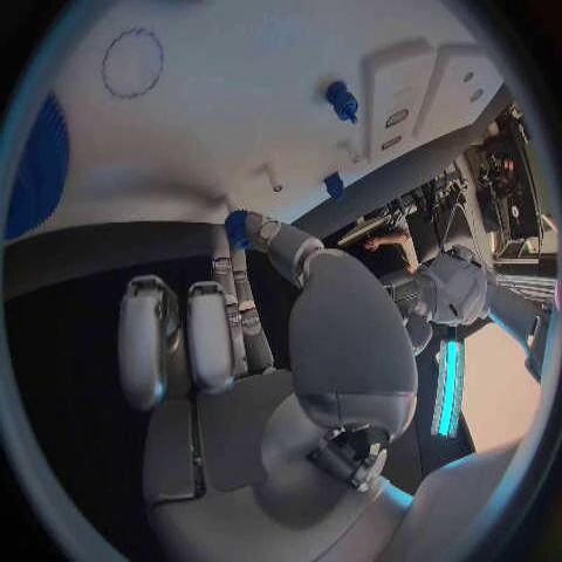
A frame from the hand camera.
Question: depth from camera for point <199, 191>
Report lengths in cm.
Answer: 10.0 centimetres.

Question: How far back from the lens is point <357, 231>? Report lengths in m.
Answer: 1.456 metres.

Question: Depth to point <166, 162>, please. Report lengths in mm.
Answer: 64 millimetres.

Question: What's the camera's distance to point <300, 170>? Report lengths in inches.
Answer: 5.2 inches.

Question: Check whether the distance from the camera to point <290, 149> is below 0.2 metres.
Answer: Yes.

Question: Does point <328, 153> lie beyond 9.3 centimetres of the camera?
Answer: Yes.

